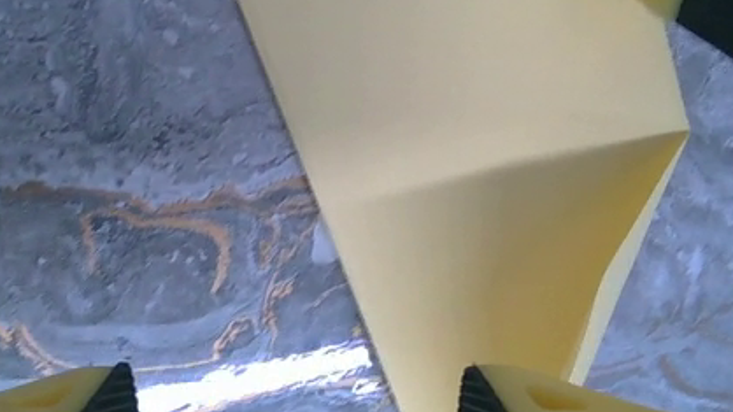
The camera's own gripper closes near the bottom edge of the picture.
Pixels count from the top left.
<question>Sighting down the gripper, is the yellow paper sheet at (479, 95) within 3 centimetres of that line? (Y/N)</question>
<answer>N</answer>
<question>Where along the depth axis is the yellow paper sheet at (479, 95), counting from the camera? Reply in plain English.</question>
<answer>Roughly 14.9 centimetres from the viewpoint.</answer>
